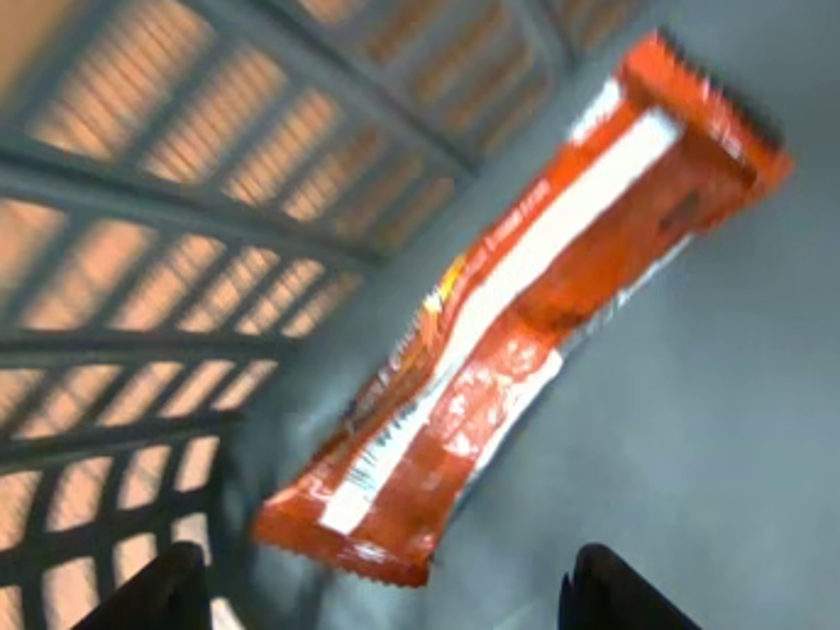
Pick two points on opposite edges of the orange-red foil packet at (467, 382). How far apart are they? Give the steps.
Actual span ≈ 16.9 cm
Opposite edges: (312, 558), (723, 96)
Span in pixels = √((723 − 312)² + (558 − 96)²) = 618 px
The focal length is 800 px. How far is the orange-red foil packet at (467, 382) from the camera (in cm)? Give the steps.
Depth = focal length × actual span / span in pixels = 800 × 16.9 / 618 = 21.9 cm
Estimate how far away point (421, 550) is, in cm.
22.8
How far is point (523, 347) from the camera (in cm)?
20.9
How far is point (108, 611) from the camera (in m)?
0.075
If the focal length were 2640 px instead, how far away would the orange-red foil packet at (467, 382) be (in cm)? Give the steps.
Depth = focal length × actual span / span in pixels = 2640 × 16.9 / 618 = 72.2 cm
